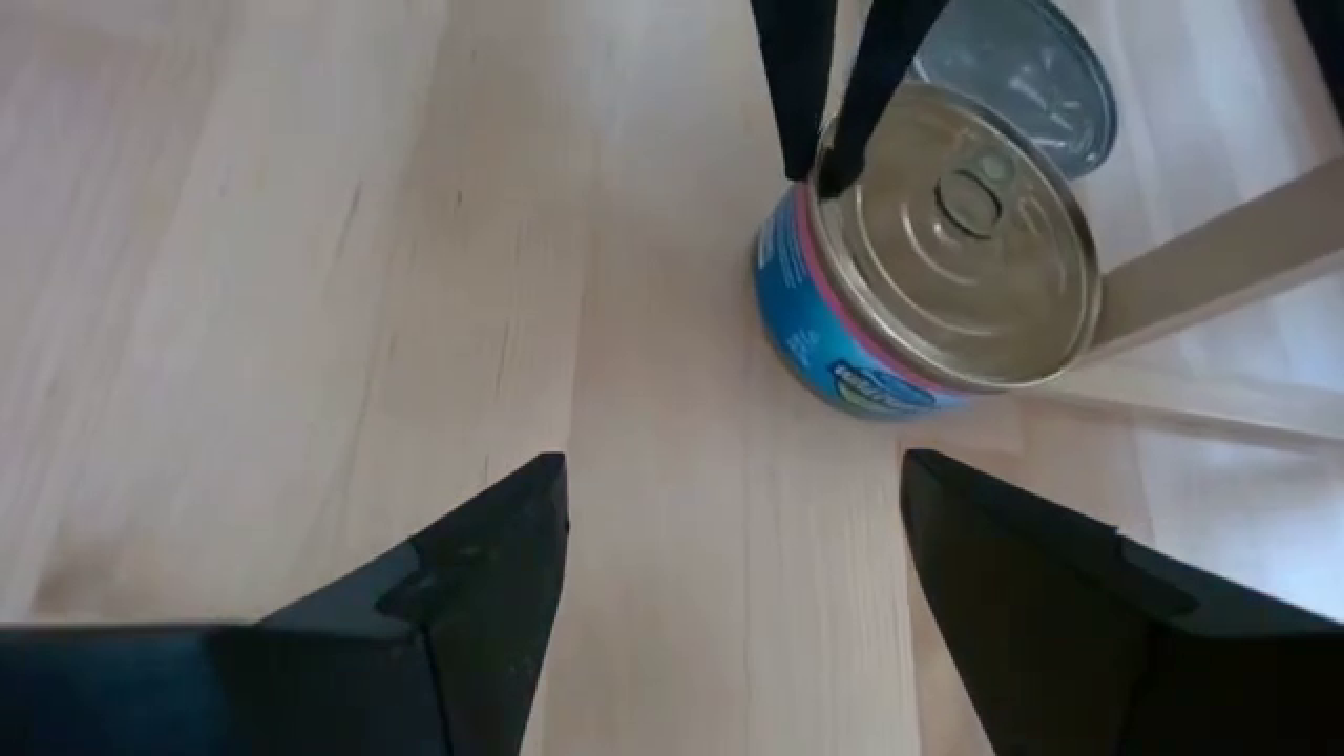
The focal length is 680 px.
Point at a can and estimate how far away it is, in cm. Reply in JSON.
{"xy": [927, 274], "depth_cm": 16.2}
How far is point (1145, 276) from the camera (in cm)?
16.5
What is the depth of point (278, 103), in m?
0.169
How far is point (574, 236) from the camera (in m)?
0.184
